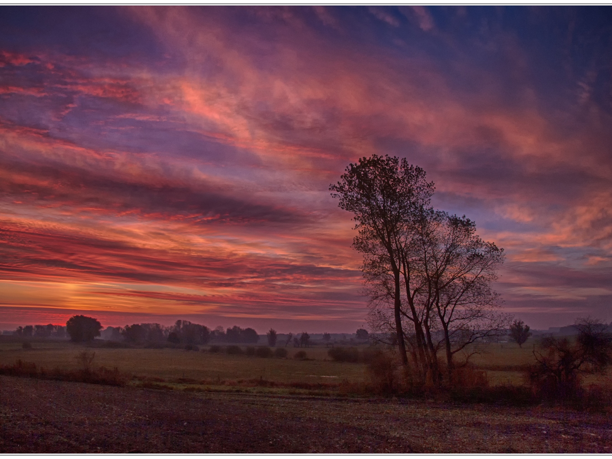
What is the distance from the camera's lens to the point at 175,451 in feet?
31.8

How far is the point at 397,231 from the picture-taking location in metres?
22.1

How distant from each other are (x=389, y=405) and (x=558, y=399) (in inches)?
295

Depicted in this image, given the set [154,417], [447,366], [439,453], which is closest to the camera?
[439,453]

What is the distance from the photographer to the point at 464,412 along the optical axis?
15444mm

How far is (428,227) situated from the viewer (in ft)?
73.1

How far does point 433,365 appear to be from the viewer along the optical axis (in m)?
20.9

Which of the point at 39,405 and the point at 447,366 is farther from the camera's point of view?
the point at 447,366

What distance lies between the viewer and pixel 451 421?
13.5m

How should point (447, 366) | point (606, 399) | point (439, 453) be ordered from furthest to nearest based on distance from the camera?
point (447, 366), point (606, 399), point (439, 453)

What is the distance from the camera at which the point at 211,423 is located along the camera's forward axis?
1210cm

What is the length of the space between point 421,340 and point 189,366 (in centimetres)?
4387

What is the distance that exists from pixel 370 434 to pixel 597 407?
1068cm

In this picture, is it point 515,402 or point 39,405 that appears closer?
point 39,405

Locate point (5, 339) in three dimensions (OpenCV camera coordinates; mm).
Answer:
(-53431, 19454, 71224)

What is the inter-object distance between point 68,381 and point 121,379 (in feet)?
10.2

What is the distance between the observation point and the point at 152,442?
32.7 feet

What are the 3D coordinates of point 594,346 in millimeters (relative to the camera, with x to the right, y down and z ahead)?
(13103, 5324, 18539)

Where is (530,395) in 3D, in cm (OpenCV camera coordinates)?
(1013, 750, 1842)

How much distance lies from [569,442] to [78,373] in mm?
27885

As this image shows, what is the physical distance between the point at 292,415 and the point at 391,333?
9948 millimetres

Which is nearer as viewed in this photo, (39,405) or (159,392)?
(39,405)

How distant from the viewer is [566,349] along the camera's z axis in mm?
18870
